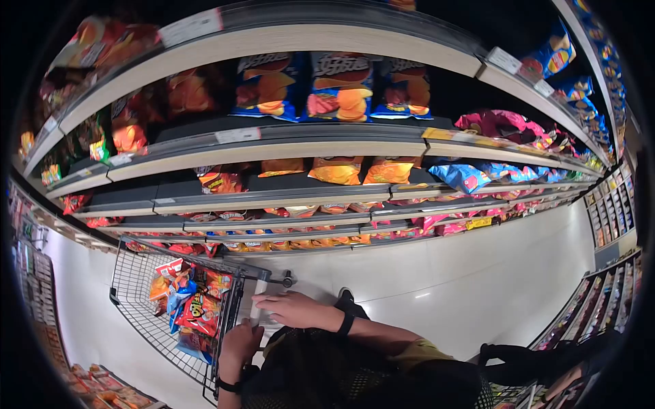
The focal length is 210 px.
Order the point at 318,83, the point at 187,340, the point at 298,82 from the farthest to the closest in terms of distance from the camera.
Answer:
the point at 187,340
the point at 298,82
the point at 318,83

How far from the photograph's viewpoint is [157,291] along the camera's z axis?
2.119ft

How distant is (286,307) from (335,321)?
10.6 centimetres

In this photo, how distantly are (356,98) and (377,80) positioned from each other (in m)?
0.122

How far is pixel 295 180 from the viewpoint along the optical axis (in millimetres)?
683

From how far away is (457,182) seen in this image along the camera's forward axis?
0.651 m

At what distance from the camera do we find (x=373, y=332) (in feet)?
1.206

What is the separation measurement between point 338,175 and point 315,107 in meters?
0.278

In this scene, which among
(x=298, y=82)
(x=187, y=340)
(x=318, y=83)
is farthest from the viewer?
(x=187, y=340)

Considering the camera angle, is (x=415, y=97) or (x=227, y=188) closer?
(x=415, y=97)

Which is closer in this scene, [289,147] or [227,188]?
[289,147]

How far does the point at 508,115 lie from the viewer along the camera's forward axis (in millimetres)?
343

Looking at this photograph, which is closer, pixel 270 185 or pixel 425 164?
pixel 270 185

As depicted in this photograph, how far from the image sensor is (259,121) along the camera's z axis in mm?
427

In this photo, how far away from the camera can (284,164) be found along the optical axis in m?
0.642

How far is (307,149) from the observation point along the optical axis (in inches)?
17.01

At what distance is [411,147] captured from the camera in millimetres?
454

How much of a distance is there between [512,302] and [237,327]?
3.035m

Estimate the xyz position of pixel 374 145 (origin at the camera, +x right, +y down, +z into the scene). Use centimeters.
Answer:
(9.8, -11.6, 44.3)

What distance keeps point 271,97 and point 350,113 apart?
0.165 m

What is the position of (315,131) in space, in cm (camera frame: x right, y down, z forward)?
(-3.1, -14.4, 43.4)

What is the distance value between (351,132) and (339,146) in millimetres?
44

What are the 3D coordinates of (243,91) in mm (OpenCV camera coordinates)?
(-183, -229, 381)
